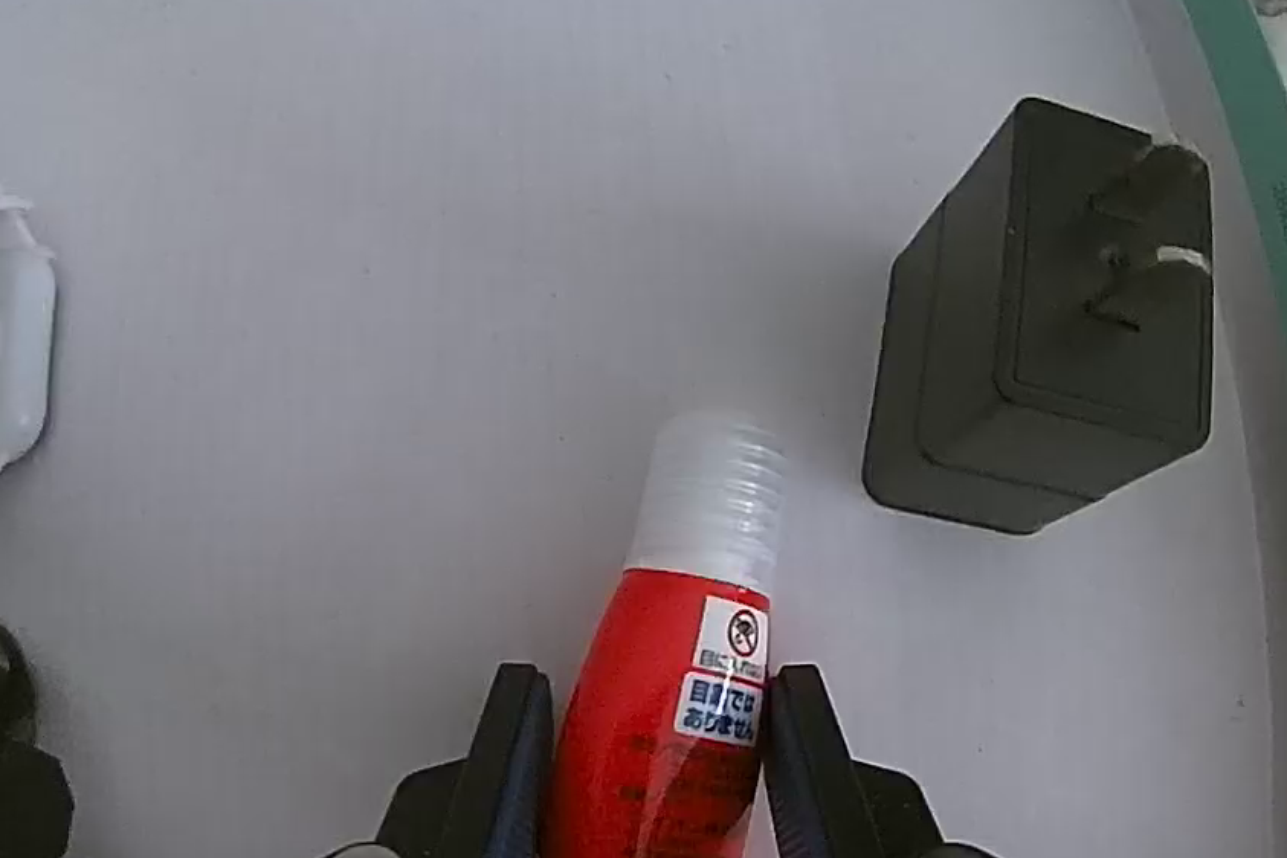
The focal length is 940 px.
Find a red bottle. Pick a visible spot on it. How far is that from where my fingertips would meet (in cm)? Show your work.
Where the fingertips would meet: pixel (652, 704), depth ~ 12.9 cm
Red bottle: pixel (649, 793), depth ~ 10.3 cm
Ahead = object depth - fingertip depth = 10.3 - 12.9 = -2.6 cm
Right of the fingertips ~ -0.1 cm
Down from the fingertips ~ 0.4 cm
Distance = sqrt(ahead**2 + right**2 + down**2) = sqrt((-2.6)**2 + (-0.1)**2 + 0.4**2) = 2.6 cm
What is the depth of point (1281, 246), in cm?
12.6
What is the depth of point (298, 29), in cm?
15.3
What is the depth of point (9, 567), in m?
0.133
